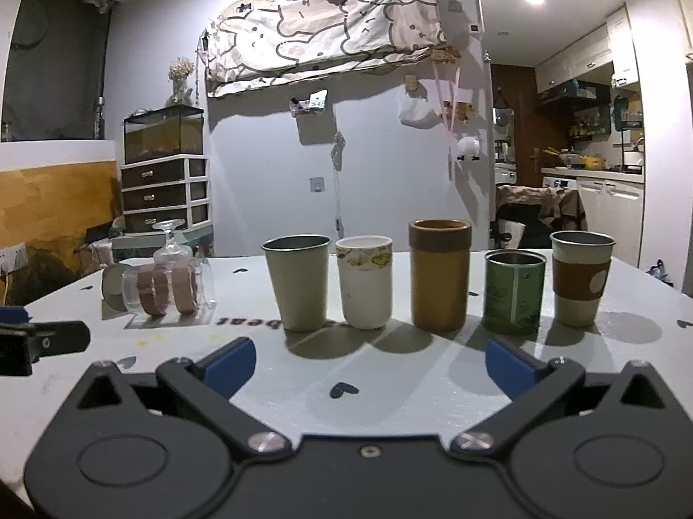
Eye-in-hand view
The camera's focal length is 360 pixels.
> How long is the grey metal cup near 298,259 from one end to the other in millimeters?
119 mm end to end.
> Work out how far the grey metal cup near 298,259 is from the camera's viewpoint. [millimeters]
The depth is 386 mm.
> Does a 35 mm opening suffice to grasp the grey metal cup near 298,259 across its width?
Nope.
